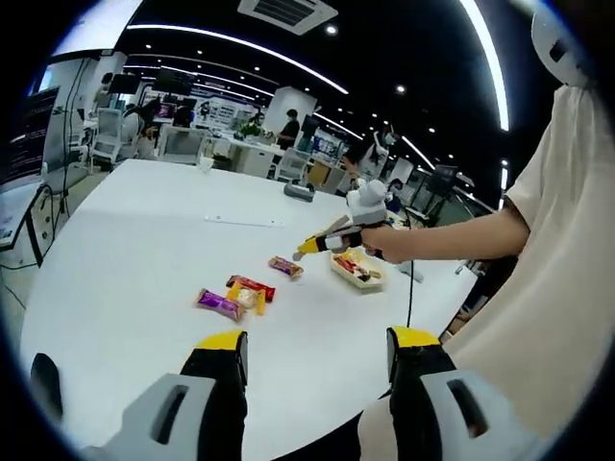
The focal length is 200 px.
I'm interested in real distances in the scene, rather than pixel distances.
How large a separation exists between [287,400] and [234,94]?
6.833 metres

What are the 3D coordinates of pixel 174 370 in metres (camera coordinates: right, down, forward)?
(-0.186, 0.177, 0.177)

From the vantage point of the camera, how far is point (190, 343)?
227 mm

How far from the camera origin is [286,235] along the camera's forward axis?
65.0 cm

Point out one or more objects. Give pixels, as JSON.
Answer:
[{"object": "container", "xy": [356, 269]}]

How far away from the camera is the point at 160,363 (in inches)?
6.81

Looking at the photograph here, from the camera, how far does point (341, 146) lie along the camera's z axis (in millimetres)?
5498

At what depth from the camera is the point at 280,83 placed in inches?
178.59

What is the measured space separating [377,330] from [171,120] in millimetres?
3059

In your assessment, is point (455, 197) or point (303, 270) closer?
point (303, 270)

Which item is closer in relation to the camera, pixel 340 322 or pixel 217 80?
pixel 340 322

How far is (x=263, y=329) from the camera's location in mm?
312

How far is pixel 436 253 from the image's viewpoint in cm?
30.5

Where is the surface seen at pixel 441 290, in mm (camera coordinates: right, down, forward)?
(571, 242, 762)

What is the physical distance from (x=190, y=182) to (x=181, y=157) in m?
1.238

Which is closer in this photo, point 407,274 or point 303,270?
point 303,270

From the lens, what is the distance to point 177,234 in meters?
0.419

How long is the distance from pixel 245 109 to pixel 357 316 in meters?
6.422
